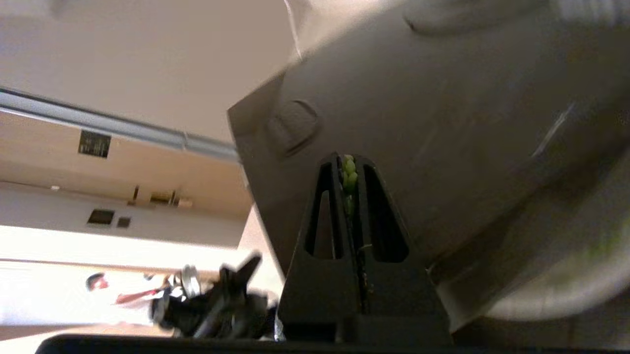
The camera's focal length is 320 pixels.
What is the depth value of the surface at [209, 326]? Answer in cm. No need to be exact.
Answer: About 63 centimeters from the camera.
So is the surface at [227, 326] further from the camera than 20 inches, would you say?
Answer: Yes.
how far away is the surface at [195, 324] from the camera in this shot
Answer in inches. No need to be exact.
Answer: 25 inches.
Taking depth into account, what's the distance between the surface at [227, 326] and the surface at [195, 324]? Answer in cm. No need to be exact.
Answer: approx 6 centimeters
